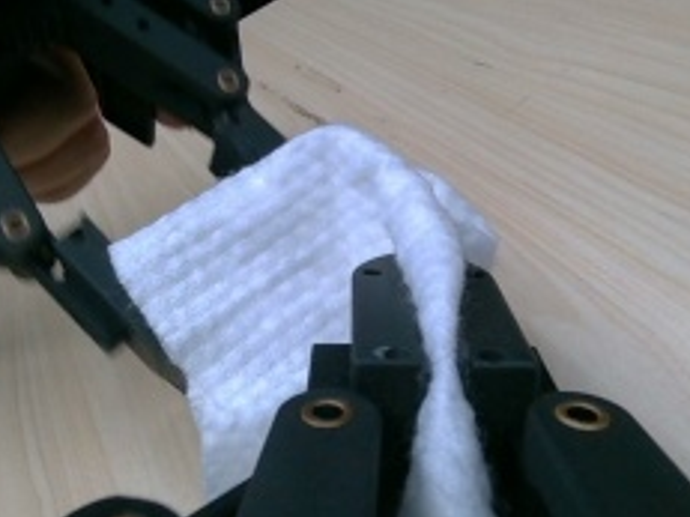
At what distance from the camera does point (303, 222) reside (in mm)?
119

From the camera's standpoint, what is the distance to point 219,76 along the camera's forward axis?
0.152 meters

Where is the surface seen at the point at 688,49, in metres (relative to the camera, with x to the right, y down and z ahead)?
(0.151, -0.092, 0.283)

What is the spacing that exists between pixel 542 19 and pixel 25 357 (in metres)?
0.301

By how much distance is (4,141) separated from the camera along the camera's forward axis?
175 millimetres

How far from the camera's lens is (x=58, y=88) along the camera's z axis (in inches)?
7.09

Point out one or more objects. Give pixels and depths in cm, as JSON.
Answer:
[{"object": "white wipe", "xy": [258, 291], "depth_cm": 11.1}]

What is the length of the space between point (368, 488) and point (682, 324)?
16.5 cm

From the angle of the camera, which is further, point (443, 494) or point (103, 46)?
point (103, 46)

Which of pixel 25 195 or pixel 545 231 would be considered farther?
pixel 545 231

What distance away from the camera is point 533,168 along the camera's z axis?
0.261 metres

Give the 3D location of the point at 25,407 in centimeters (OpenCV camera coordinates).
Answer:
(-12.8, 6.0, 26.0)

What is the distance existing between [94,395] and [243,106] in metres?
0.150

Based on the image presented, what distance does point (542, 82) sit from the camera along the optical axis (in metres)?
0.302

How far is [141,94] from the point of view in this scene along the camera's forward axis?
0.539 feet

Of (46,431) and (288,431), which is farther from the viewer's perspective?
(46,431)

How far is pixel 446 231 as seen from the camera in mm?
107

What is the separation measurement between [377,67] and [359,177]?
0.830 feet
